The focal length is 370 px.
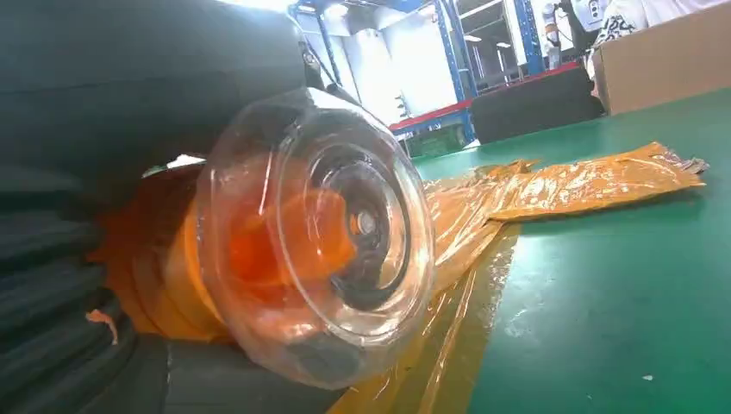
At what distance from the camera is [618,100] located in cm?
62.3

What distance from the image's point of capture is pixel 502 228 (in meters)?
0.289

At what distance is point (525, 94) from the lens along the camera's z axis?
2.299ft

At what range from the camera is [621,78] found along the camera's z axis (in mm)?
612

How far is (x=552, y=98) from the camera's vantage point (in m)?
0.679

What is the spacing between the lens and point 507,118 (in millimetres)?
723

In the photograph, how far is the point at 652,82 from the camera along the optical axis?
59.4 centimetres
